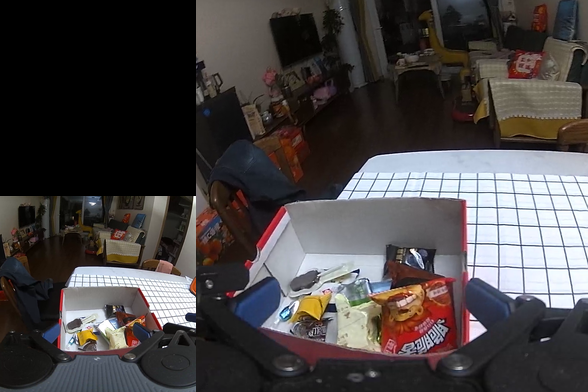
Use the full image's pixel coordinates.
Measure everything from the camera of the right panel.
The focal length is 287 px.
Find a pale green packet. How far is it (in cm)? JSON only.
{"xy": [356, 322], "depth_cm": 29.8}
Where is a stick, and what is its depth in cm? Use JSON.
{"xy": [304, 283], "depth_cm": 42.4}
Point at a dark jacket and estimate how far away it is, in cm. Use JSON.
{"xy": [254, 179], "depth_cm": 89.0}
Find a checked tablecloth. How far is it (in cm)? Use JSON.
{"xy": [572, 228], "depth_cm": 41.6}
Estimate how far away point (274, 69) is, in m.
2.98
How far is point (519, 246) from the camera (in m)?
0.42
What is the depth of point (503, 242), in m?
0.43
